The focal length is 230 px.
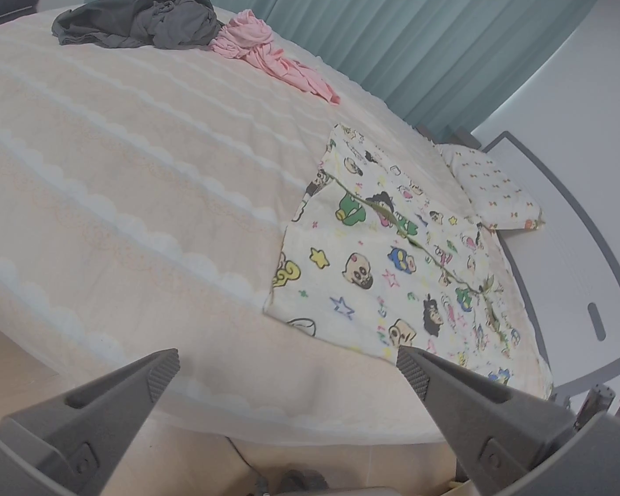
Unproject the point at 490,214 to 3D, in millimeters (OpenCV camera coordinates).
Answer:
(799, -139, 860)

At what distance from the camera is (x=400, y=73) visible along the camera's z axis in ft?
4.07

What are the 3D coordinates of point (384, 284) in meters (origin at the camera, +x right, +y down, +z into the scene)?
(0.084, 0.040, 0.249)

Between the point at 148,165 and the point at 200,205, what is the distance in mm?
61

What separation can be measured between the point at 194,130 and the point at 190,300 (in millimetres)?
190

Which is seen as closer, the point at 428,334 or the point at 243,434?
the point at 243,434

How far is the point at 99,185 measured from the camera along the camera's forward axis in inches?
4.93

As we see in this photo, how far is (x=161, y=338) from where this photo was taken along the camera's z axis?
0.375 ft

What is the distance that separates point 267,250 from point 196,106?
21.9 centimetres

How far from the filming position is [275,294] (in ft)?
0.54

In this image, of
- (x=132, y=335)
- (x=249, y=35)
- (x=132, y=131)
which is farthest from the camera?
(x=249, y=35)

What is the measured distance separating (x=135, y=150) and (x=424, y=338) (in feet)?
1.16

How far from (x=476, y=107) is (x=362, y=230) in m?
1.95

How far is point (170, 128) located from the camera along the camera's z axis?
0.637 ft

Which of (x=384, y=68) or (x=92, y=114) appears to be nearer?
(x=92, y=114)

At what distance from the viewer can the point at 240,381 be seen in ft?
0.43

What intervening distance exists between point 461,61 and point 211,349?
6.521ft

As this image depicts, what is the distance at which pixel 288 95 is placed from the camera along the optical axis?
0.41 meters

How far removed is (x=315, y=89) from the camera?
1.642 feet

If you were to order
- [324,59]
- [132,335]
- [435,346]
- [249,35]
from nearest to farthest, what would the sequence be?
1. [132,335]
2. [435,346]
3. [249,35]
4. [324,59]

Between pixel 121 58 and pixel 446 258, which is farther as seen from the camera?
pixel 446 258

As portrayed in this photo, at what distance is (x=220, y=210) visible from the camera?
181mm

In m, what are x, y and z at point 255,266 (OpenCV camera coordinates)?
(-0.042, 0.015, 0.174)
